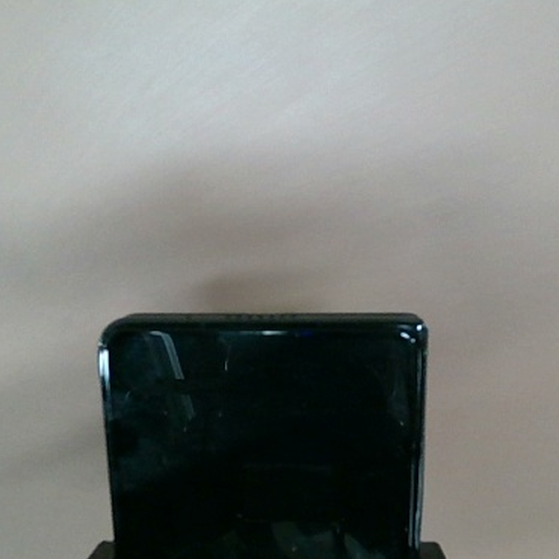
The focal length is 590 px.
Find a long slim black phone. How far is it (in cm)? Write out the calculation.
Pixel: (265, 431)
Edges: (114, 506), (420, 506)
Size in pixels = 420 - 114 = 306 px
Physical size ≈ 7.1 cm
Depth = focal length · physical size / size in pixels = 590 · 7.1 / 306 = 13.7 cm
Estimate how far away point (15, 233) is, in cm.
20.0
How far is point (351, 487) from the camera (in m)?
0.134
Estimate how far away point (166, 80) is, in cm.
19.0
